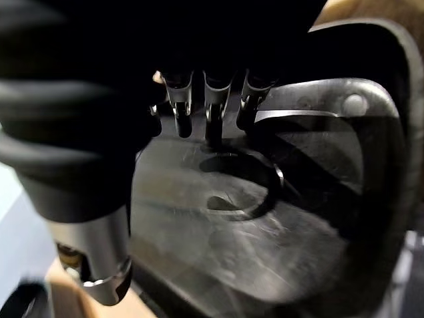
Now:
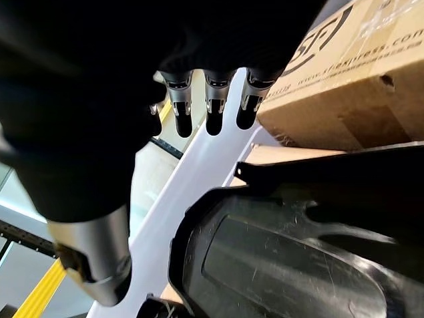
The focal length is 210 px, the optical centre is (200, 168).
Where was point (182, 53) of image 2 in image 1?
on the gripper
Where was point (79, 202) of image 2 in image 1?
on the gripper
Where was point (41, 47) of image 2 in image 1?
on the gripper
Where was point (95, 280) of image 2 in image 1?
on the gripper
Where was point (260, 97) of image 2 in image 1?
on the gripper
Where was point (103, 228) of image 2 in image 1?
on the gripper
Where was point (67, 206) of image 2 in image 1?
on the gripper
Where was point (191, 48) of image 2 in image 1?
on the gripper
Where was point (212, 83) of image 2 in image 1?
on the gripper
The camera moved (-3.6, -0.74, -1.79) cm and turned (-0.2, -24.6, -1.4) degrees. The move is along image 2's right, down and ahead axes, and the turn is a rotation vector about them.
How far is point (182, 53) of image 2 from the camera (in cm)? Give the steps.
In image 1: it moves with the camera, so can't triangulate
Depth by eye ≈ 6.6 cm
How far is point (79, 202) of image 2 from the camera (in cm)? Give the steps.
In image 1: it moves with the camera, so can't triangulate
Depth by eye ≈ 5.8 cm
